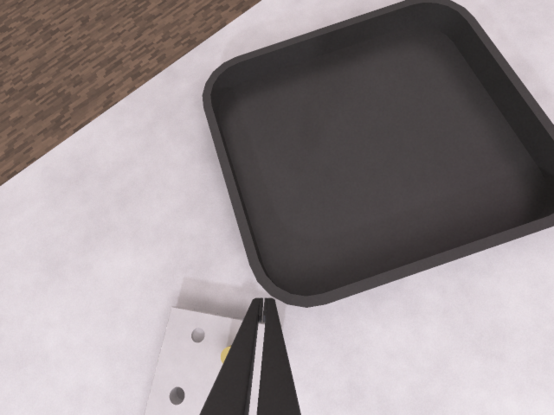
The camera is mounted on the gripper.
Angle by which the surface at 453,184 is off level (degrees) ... 0 deg
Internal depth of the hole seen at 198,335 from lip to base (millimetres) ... 4 millimeters
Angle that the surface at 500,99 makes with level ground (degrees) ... 90 deg
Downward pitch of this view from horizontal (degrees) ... 72 deg
